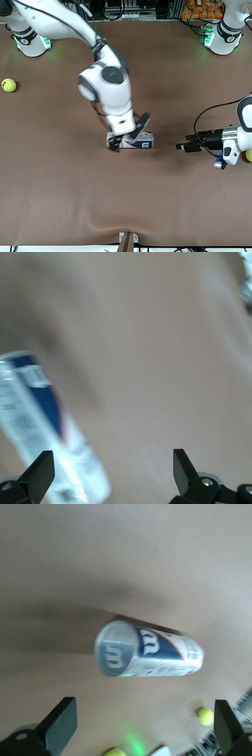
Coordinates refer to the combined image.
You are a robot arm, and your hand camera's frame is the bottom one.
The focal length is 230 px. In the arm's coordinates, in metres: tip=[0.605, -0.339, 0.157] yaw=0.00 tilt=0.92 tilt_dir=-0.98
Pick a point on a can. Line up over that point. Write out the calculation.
Can: pixel (146, 651)
Spot straight below the gripper: (61, 593)
Error right in the image ≈ 0.058 m
Error up in the image ≈ -0.075 m
Image right, in the arm's axes = (cos(yaw), sin(yaw)) = (cos(0.00), sin(0.00)) = (1.000, 0.000)
Image up, in the arm's axes = (-sin(yaw), cos(yaw)) = (0.000, 1.000)
Move = error right × image right + error up × image up = 0.058 × (1.000, 0.000) + (-0.075) × (0.000, 1.000) = (0.058, -0.075) m
Target = tip + move = (0.605, -0.339) + (0.058, -0.075) = (0.663, -0.414) m
Distance to move = √(0.058² + (-0.075)²) = 0.095 m
Lined up to begin with (within 0.02 m)? 0.095 ≥ 0.02, so no
